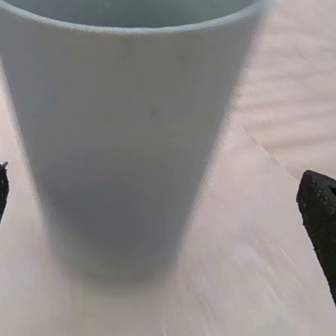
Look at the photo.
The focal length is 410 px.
What's the z-distance of the point at (x=269, y=242) from the camera?
=> 183mm
depth from camera for the cup located at (x=120, y=134)
=> 104mm
For the log: distance between the point at (x=52, y=50) and the cup located at (x=120, y=134)?
=> 26mm
Relative to the camera, is the point at (x=229, y=231) farther off than the point at (x=151, y=49)?
=> yep
For the point at (x=39, y=84) and the point at (x=226, y=328), whose distance to the camera is larger?
=> the point at (x=226, y=328)
